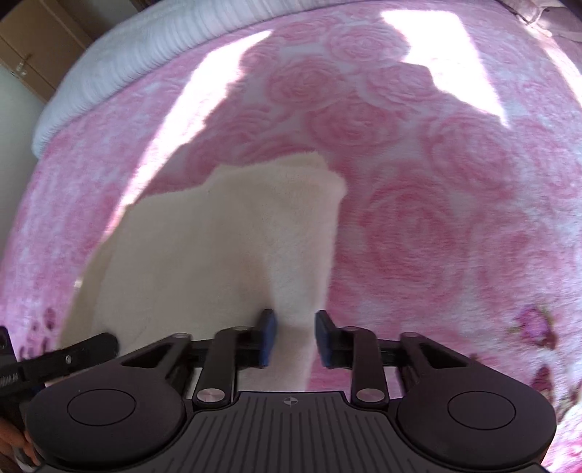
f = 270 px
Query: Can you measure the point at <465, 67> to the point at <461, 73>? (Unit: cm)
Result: 2.0
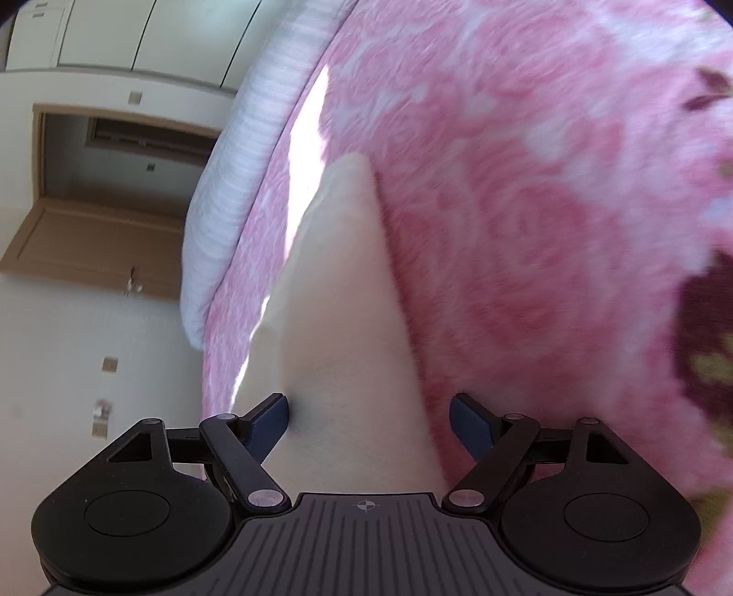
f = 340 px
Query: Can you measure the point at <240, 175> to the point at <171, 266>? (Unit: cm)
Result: 146.0
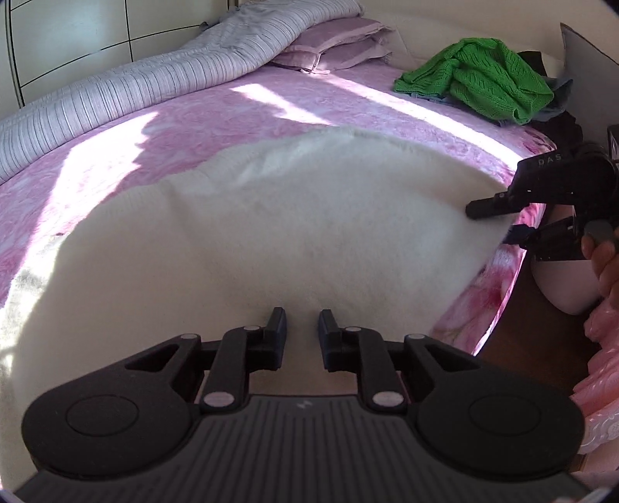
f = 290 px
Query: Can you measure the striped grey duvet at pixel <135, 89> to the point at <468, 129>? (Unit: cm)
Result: 77.0
